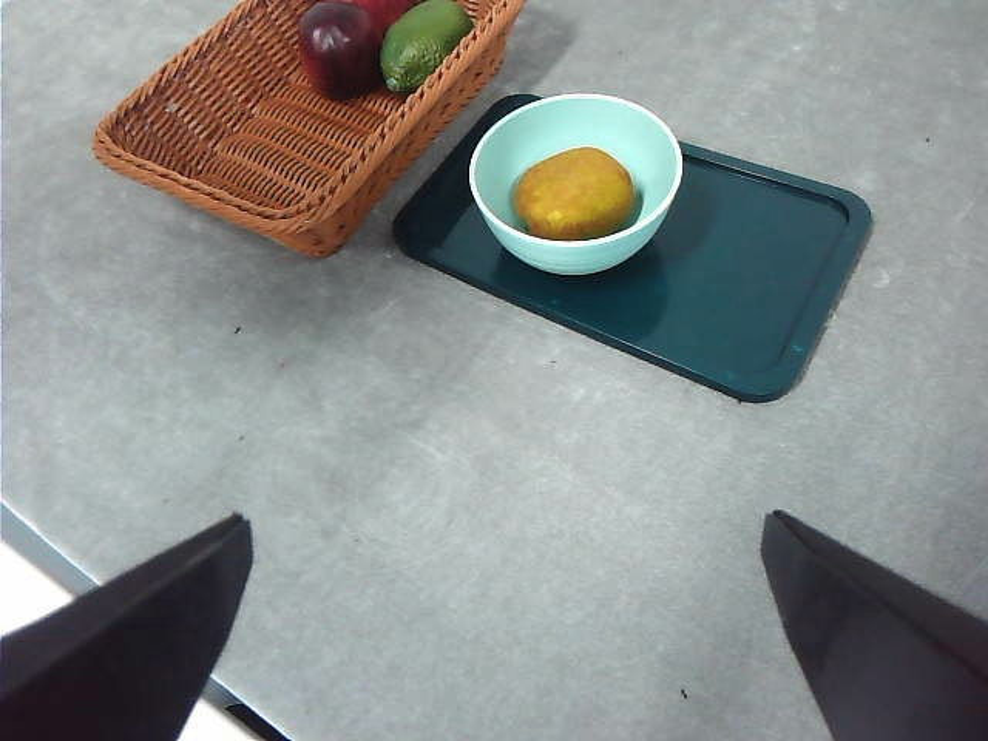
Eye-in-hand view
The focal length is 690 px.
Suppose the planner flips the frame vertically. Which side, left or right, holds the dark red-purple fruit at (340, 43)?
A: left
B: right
A
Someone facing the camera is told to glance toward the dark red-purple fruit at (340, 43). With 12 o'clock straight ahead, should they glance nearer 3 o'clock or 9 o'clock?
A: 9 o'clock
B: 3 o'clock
B
